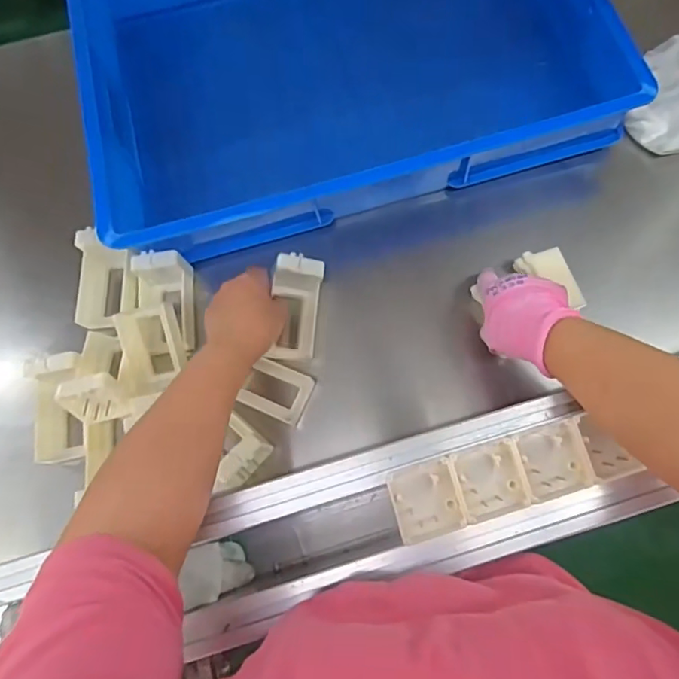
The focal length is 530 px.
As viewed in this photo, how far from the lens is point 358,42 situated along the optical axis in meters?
0.709

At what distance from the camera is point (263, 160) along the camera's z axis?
67.4 centimetres

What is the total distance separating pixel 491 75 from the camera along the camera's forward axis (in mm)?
670

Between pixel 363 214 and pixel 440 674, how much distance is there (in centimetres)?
48.8

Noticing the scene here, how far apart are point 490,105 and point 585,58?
0.411ft

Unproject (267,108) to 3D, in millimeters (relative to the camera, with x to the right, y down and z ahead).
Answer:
(-94, -311, 695)

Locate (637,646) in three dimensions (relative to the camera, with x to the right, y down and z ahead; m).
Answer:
(0.140, 0.142, 0.244)

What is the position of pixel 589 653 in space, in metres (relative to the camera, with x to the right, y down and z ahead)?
(0.118, 0.146, 0.247)

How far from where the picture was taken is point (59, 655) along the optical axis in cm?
26.5

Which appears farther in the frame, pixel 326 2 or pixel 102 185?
pixel 326 2

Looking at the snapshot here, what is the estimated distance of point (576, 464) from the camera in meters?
0.401

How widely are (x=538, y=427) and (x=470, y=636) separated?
0.179 metres

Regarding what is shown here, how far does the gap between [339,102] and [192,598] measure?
1.925 feet

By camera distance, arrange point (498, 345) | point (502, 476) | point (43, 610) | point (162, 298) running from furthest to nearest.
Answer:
point (162, 298) > point (498, 345) > point (502, 476) > point (43, 610)

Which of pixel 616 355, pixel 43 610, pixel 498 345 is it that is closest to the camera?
pixel 43 610

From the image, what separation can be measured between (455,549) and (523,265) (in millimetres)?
306

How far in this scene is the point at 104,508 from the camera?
35.1 centimetres

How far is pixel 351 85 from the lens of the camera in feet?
2.284

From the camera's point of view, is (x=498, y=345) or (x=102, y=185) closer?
(x=498, y=345)

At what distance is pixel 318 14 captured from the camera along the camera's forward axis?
713 mm

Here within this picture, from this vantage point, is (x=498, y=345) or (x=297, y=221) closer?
(x=498, y=345)

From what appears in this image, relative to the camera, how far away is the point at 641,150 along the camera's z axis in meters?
0.606

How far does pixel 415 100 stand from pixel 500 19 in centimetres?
16.6
